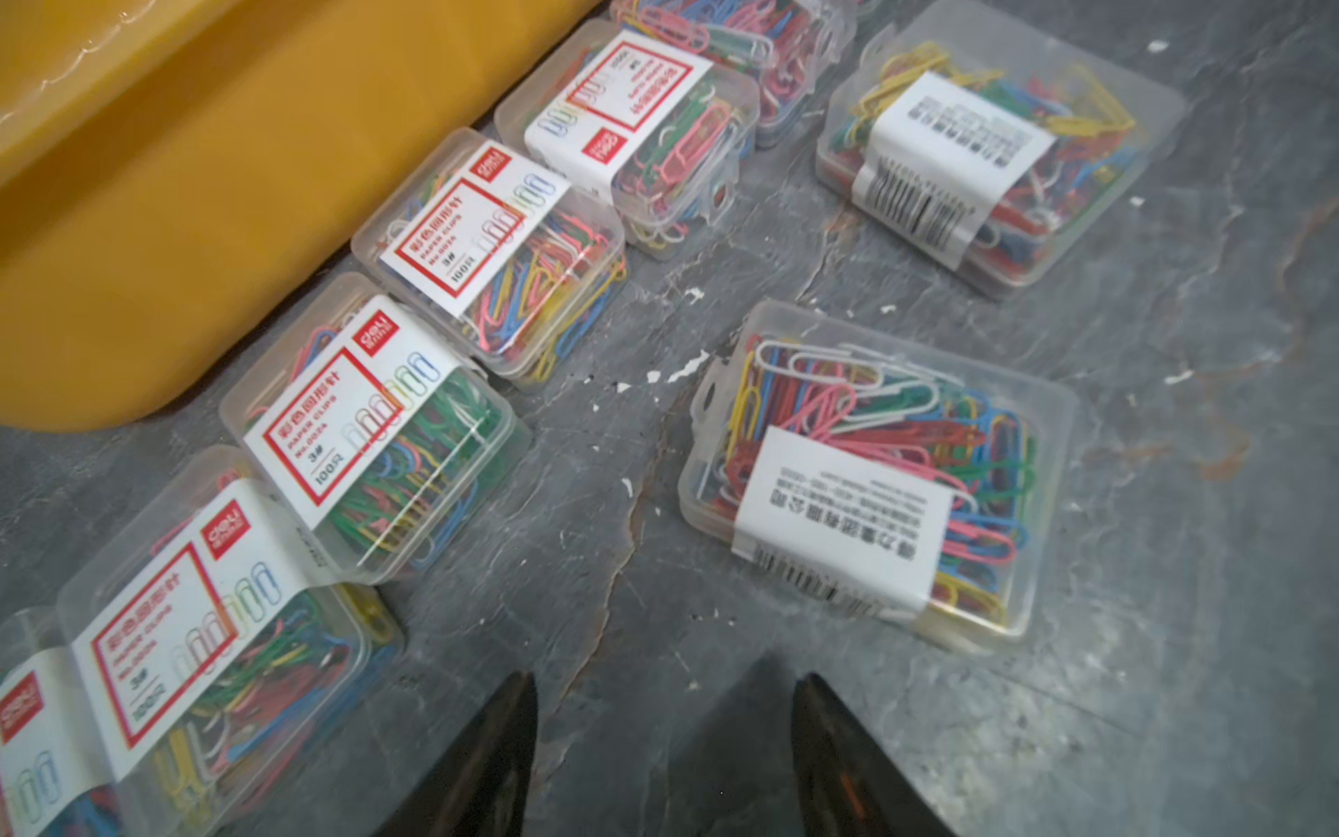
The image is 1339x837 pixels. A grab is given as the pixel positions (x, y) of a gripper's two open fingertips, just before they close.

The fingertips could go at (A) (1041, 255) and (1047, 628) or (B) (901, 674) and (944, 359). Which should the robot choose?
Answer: B

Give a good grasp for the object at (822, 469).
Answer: [[831, 665], [894, 338]]

